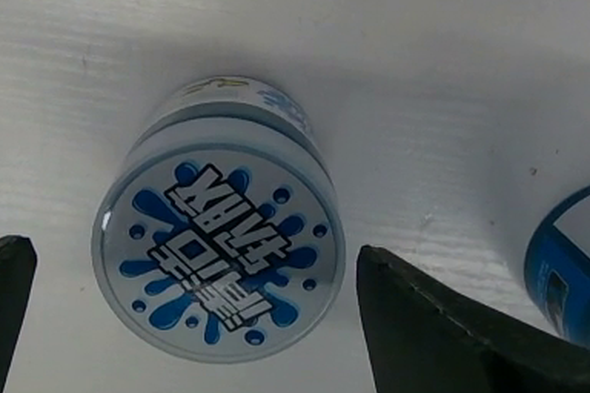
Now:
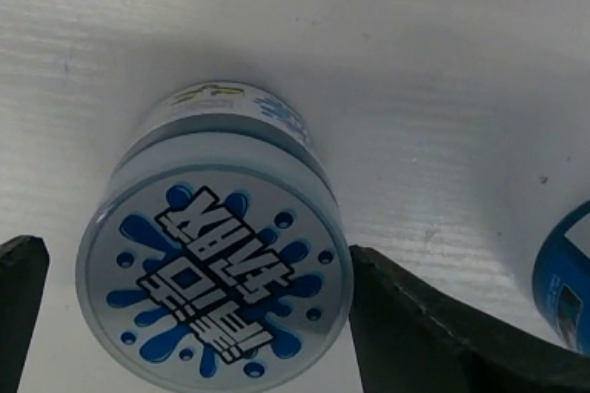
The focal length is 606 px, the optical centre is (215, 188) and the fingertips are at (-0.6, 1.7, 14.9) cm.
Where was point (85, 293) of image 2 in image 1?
[100, 263]
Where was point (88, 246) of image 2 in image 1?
[103, 219]
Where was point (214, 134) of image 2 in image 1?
[219, 118]
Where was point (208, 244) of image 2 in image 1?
[212, 218]
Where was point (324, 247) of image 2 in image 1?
[319, 222]
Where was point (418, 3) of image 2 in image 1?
[415, 7]
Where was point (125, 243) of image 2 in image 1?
[137, 216]
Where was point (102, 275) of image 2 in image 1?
[115, 246]
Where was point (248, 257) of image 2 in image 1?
[249, 230]
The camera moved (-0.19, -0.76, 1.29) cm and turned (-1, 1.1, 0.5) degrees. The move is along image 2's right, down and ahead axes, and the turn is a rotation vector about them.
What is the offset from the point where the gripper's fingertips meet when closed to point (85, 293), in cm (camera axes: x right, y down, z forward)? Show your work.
In image 1: (100, 263)
Lens distortion: small
Without the rotation = (100, 263) rotated by (1, -1.1, -0.5) degrees = (89, 254)
Disparity in y = 254 - 293 = -39 px
Pixels from centre = 254 - 188 = 66 px
Depth = (focal length · move down - pixels from centre · move ahead) / disparity = (606 · (-0.76) - 66 · 1.29) / (-39) = (-460.56 - 85.14) / (-39) = -545.7 / (-39) = 14.0 cm
Right of the camera = (x - centre x) · depth / focal length = (85 - 215) · 14.0 / 606 = -3.0 cm
Down from the camera = (y - centre y) · depth / focal length = (293 - 188) · 14.0 / 606 = 2.4 cm
From the fingertips = (right, down, depth) - fingertips = (-3.0, 2.4, 14.0) - (-0.6, 1.7, 14.9) = (-2.4, 0.7, -0.9) cm
Between the fingers? maybe
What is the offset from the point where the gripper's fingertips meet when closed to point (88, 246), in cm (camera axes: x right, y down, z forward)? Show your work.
In image 1: (103, 219)
Lens distortion: small
Without the rotation = (103, 219) rotated by (1, -1.1, -0.5) degrees = (91, 210)
Disparity in y = 210 - 246 = -36 px
Pixels from centre = 210 - 188 = 22 px
Depth = (focal length · move down - pixels from centre · move ahead) / disparity = (606 · (-0.76) - 22 · 1.29) / (-36) = (-460.56 - 28.38) / (-36) = -488.94 / (-36) = 13.6 cm
Right of the camera = (x - centre x) · depth / focal length = (88 - 215) · 13.6 / 606 = -2.9 cm
Down from the camera = (y - centre y) · depth / focal length = (246 - 188) · 13.6 / 606 = 1.3 cm
From the fingertips = (right, down, depth) - fingertips = (-2.9, 1.3, 13.6) - (-0.6, 1.7, 14.9) = (-2.3, -0.4, -1.3) cm
Between the fingers? maybe
